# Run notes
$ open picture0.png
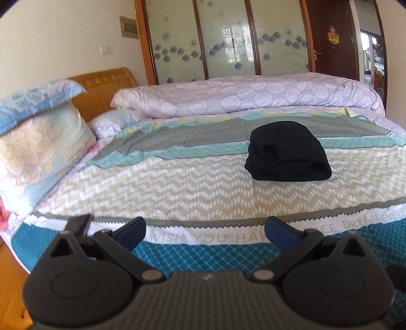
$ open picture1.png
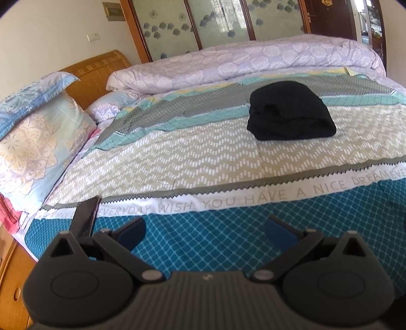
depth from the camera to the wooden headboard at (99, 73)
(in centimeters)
roughly 128.4 cm
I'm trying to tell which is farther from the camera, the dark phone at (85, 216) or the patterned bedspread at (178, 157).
the patterned bedspread
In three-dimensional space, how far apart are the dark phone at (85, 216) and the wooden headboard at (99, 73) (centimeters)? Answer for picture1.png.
roughly 142.1 cm
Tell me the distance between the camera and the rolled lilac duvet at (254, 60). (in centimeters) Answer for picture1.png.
roughly 93.5 cm
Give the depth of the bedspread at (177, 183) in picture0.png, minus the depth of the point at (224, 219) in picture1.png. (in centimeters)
19.8 cm
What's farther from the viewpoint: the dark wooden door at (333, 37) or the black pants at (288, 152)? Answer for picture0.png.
the dark wooden door
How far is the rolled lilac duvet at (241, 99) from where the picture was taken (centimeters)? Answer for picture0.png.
roughly 104.0 cm
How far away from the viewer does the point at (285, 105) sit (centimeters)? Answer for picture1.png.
roughly 37.3 cm
